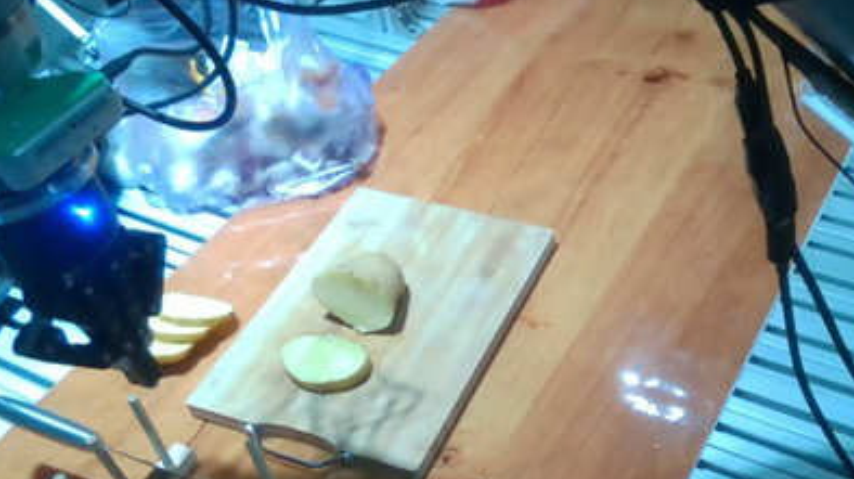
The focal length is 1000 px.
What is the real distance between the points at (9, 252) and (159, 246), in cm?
10.9
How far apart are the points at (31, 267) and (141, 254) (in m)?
0.09
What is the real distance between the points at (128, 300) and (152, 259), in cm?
3.6
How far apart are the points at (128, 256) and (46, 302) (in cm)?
6.8
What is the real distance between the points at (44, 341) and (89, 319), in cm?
3.7
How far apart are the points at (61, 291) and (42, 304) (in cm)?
1.5
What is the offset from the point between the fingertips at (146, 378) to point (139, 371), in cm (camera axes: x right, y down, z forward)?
0.4, -0.5, -2.1
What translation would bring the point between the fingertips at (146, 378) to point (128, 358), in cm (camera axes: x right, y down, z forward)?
0.1, -1.5, -3.1
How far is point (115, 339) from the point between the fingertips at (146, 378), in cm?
5.6
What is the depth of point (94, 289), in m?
0.65
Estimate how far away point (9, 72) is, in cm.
53.7
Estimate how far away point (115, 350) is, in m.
0.68
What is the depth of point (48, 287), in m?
0.62
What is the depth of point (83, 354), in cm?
65.5
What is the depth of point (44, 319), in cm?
63.2
